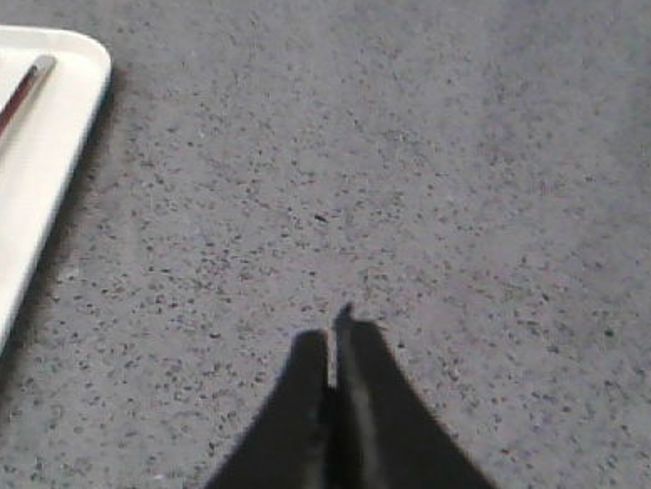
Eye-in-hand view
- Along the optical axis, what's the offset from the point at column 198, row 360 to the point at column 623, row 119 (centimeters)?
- 12.7 cm
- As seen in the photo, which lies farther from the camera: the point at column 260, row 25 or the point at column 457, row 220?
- the point at column 260, row 25
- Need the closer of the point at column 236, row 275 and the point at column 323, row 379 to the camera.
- the point at column 323, row 379
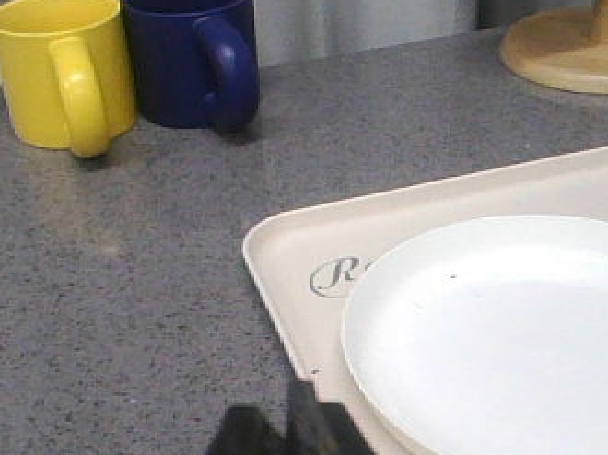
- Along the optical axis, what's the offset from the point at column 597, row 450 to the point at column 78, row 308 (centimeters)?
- 9.8 cm
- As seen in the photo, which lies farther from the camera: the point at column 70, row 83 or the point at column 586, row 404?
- the point at column 70, row 83
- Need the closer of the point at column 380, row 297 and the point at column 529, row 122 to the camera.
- the point at column 380, row 297
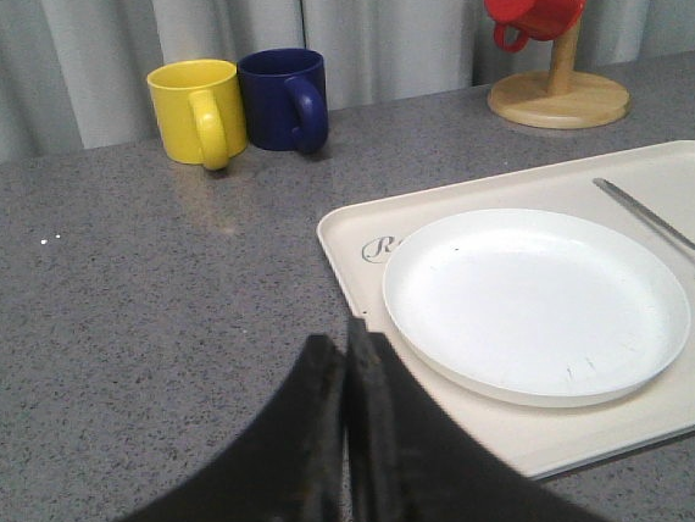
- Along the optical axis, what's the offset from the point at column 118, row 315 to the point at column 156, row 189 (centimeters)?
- 14.4 cm
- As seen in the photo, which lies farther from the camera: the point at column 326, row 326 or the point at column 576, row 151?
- the point at column 576, row 151
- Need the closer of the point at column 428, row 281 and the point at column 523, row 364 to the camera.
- the point at column 523, row 364
